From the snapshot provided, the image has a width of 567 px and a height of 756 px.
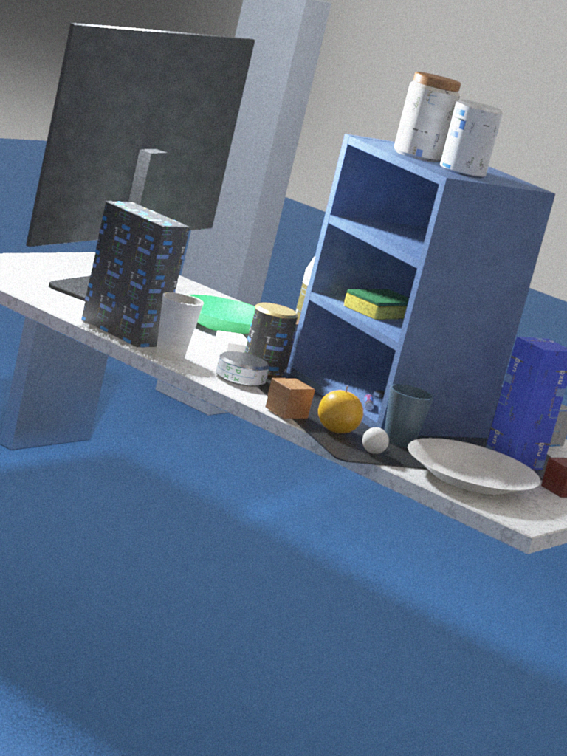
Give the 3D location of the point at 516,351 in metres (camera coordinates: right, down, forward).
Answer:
(0.366, -0.041, 2.791)

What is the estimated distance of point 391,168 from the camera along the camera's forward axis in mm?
2992

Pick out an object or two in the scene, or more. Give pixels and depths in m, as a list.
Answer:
- ball (375, 440): 2.679 m
- can (471, 139): 2.762 m

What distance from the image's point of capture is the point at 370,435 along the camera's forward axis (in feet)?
8.803

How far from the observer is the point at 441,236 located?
2.742m

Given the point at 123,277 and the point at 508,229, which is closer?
the point at 508,229

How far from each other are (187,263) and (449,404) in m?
2.092

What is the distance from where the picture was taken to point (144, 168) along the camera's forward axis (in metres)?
3.192

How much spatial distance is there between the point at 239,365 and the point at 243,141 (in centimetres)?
193.0

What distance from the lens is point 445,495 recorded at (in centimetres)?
259.5

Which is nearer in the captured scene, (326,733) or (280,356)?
(280,356)

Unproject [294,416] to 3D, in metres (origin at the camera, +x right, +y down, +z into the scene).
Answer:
(0.017, 0.061, 2.780)

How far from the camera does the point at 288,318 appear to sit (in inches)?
116.50

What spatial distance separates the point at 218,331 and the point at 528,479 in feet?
2.238

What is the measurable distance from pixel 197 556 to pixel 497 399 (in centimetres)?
112.4

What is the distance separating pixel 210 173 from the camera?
344.7 centimetres

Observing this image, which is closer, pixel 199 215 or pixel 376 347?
pixel 376 347

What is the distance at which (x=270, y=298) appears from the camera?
6.424 m
